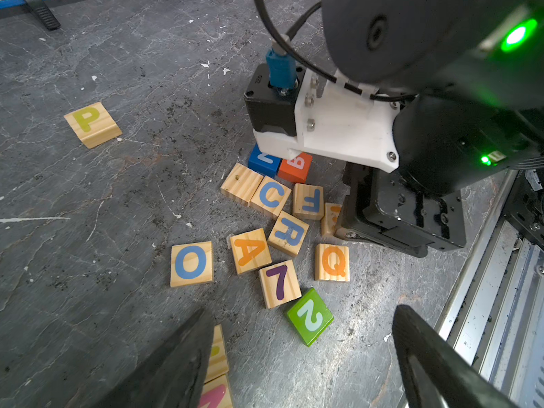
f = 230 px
[INFO] camera depth of the block @ (249, 250): 0.20 meters
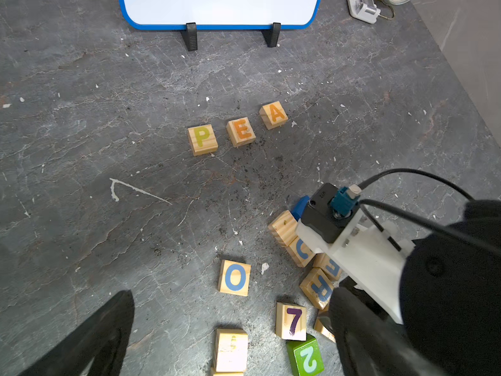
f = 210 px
[INFO] camera depth of the block @ (273, 114): 0.30 meters
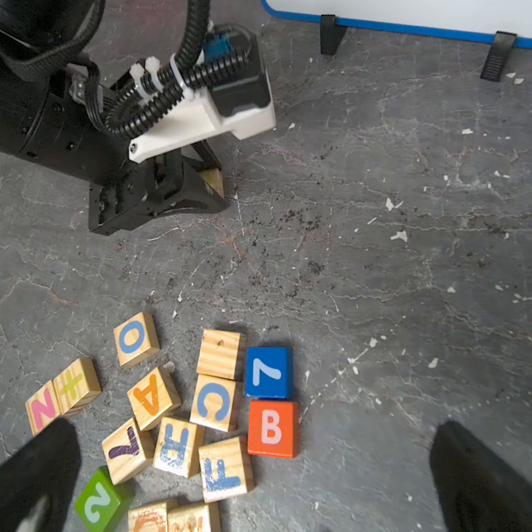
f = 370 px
[INFO] camera depth of the block @ (153, 397): 0.27 meters
